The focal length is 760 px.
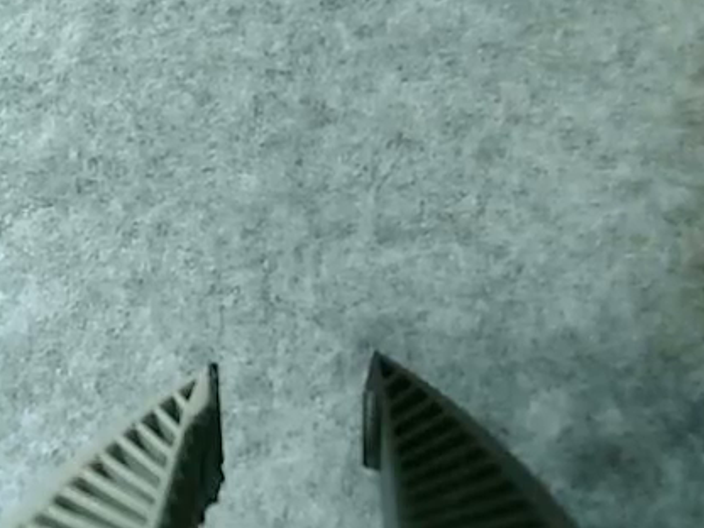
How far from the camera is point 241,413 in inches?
6.32

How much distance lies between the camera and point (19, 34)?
0.21 meters

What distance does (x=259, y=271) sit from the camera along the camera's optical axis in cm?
16.8

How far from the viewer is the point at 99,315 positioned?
177 millimetres

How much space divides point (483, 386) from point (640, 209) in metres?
0.04

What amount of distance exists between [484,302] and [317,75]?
0.07 meters

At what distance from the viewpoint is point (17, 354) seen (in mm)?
179

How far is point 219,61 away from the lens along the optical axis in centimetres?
18.6

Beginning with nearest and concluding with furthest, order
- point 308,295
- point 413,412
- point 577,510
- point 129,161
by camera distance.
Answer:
1. point 413,412
2. point 577,510
3. point 308,295
4. point 129,161

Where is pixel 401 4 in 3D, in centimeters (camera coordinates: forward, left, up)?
(17.6, -1.1, 5.9)

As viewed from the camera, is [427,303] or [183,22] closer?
[427,303]

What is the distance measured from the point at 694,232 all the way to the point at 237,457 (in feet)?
0.33

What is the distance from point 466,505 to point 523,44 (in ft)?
0.35

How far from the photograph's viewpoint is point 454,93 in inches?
6.55

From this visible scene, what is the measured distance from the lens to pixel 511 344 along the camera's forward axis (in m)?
0.15

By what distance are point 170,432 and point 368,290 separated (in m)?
0.06

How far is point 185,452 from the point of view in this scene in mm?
104

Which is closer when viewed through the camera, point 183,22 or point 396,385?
point 396,385

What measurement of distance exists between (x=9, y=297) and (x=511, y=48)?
13.2 cm

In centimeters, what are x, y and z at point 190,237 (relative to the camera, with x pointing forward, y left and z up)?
(17.5, 3.8, 0.6)

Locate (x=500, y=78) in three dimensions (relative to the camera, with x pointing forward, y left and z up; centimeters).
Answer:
(16.5, -3.1, 3.9)

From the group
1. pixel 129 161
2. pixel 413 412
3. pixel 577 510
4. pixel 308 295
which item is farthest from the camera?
pixel 129 161

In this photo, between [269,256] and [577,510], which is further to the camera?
[269,256]
